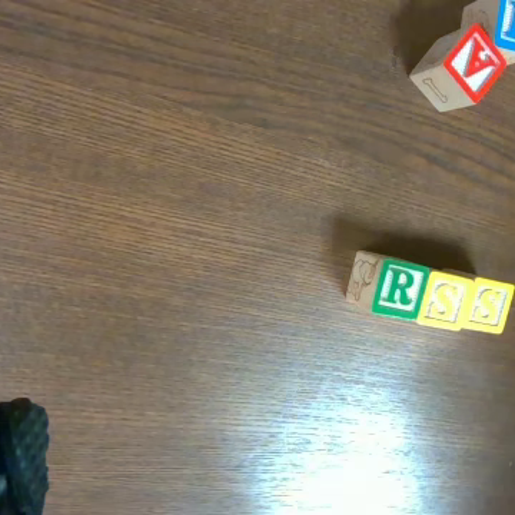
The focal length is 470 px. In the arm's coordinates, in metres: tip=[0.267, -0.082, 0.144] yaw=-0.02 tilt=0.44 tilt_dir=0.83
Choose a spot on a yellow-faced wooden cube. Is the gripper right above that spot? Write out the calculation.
Yellow-faced wooden cube: at (444, 305)
Where the gripper would land: (184, 284)
Error right in the picture ~ 0.138 m
Error up in the picture ~ -0.012 m
Picture right, in the arm's axes = (cos(yaw), sin(yaw)) = (cos(-0.02), sin(-0.02)) = (1.000, -0.020)
Picture up, in the arm's axes = (-sin(yaw), cos(yaw)) = (0.020, 1.000)
Move = error right * picture right + error up * picture up = 0.138 * (1.000, -0.020) + (-0.012) * (0.020, 1.000) = (0.138, -0.015) m
Goal = tip + move = (0.267, -0.082) + (0.138, -0.015) = (0.405, -0.097) m
Distance to move = sqrt(0.138**2 + (-0.015)**2) = 0.139 m
Lined up (within 0.02 m)? 0.139 >= 0.02, so no
